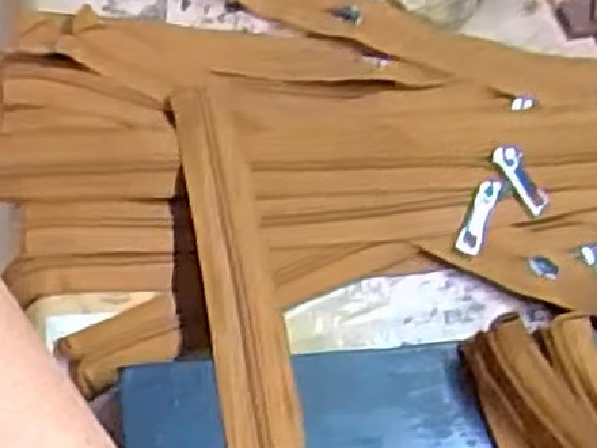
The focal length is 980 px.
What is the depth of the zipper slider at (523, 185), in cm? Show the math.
Endpoints: (498, 146), (543, 212)
Real span ≈ 3.6 cm
Span in the image = √((543 − 498)² + (212 − 146)²) = 80 px
Distance from the camera = focal length × real span ÷ span in the image = 980 × 3.6 ÷ 80 = 44.1 cm
